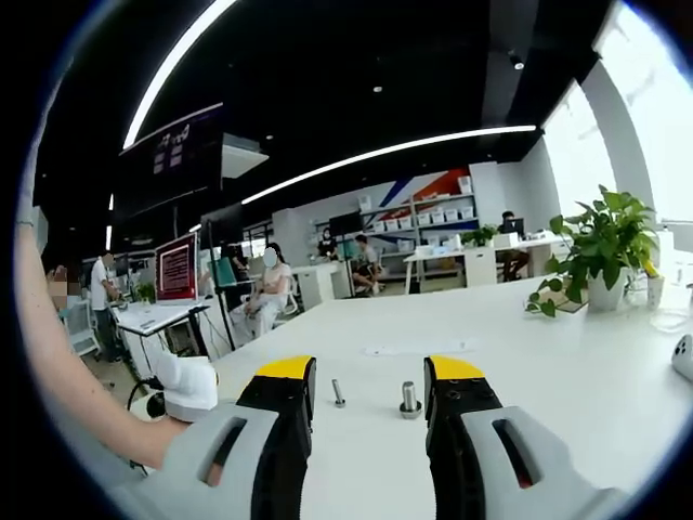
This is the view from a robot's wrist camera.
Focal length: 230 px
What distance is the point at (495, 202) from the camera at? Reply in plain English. Maybe 4.68 meters.
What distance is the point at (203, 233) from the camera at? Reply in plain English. Maybe 1.78 meters.
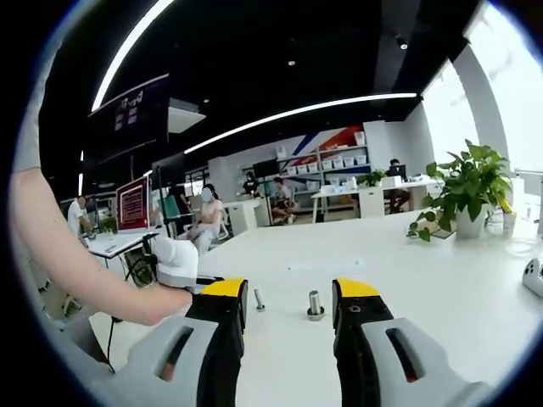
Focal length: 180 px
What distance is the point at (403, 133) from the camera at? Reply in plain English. Maybe 4.44 meters.
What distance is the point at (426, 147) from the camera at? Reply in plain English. Maybe 3.35 meters.
